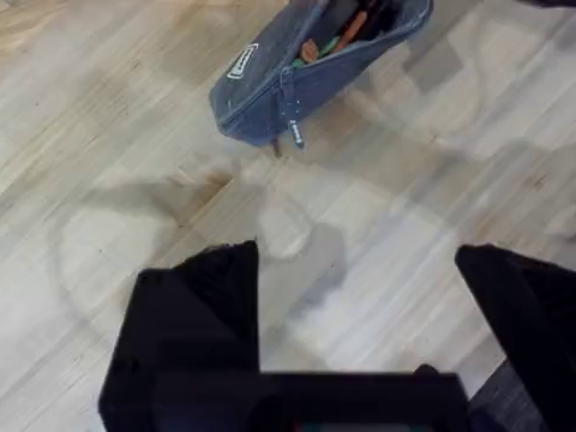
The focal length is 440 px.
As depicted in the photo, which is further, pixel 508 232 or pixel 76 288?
pixel 508 232

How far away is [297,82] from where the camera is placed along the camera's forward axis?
0.380 metres

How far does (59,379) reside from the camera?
399mm

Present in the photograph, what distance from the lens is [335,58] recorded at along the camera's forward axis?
387mm

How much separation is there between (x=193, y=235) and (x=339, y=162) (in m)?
0.171

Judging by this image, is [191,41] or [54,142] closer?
[54,142]

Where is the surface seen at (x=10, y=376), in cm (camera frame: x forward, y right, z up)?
(38.9, -25.9, -14.9)

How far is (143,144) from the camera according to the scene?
1.391 ft

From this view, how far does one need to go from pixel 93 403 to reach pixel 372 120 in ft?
1.324

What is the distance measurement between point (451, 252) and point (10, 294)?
45.5 centimetres

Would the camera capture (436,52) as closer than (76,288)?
No

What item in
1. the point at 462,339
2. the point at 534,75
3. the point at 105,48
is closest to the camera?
the point at 105,48

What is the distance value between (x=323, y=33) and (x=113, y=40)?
206 mm

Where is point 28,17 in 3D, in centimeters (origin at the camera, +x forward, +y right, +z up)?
(40.1, -24.7, 18.9)

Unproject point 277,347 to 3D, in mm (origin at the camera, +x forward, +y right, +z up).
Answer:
(449, -11, -135)

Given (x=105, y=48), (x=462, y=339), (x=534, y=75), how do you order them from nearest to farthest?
(x=105, y=48), (x=462, y=339), (x=534, y=75)

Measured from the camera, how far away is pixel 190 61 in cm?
43.6

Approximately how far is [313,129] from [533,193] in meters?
0.271

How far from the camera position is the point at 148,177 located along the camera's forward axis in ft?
1.391

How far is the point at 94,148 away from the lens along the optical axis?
0.413 m

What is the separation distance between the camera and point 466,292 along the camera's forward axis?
0.501 meters

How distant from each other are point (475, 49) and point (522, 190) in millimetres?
169

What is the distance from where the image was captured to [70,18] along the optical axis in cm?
41.0
